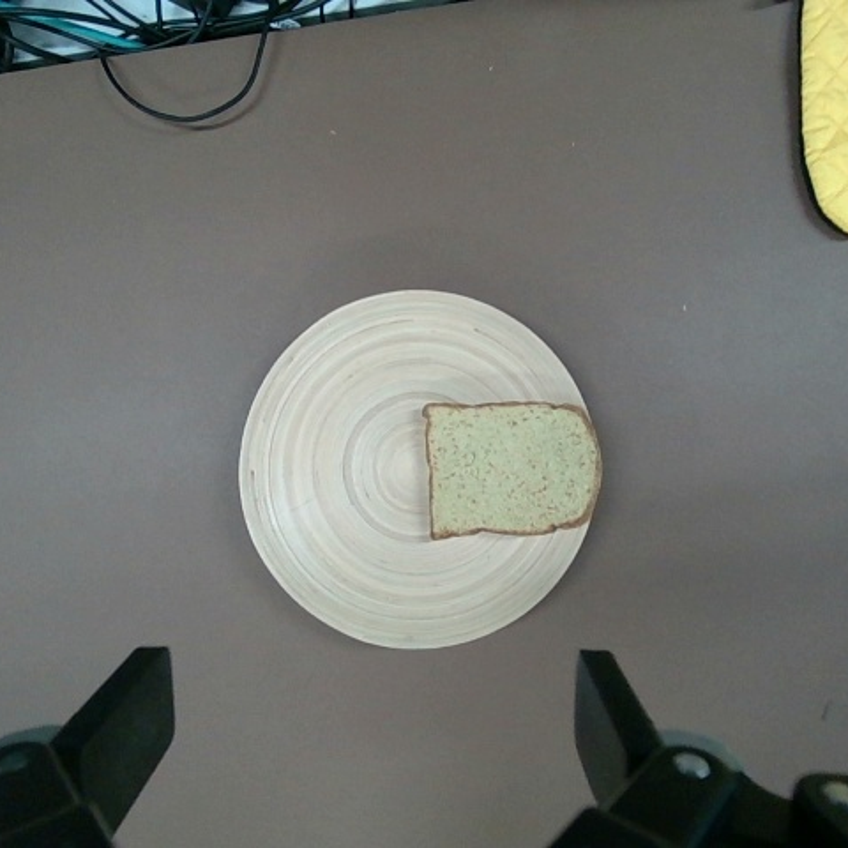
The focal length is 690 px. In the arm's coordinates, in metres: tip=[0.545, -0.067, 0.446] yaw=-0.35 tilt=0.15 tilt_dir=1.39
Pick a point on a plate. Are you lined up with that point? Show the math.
Plate: pixel (343, 513)
Spot straight below the gripper: (421, 533)
Offset right in the image ≈ -0.068 m
Offset up in the image ≈ 0.020 m
Image right, in the arm's axes = (cos(yaw), sin(yaw)) = (cos(-0.35), sin(-0.35)) = (0.939, -0.343)
Image up, in the arm's axes = (-sin(yaw), cos(yaw)) = (0.343, 0.939)
Move = offset right × image right + offset up × image up = -0.068 × (0.939, -0.343) + 0.020 × (0.343, 0.939) = (-0.057, 0.042) m
Target = tip + move = (0.545, -0.067) + (-0.057, 0.042) = (0.488, -0.025) m
Distance to move = √((-0.057)² + 0.042²) = 0.071 m
Lined up (within 0.02 m)? 0.071 ≥ 0.02, so no
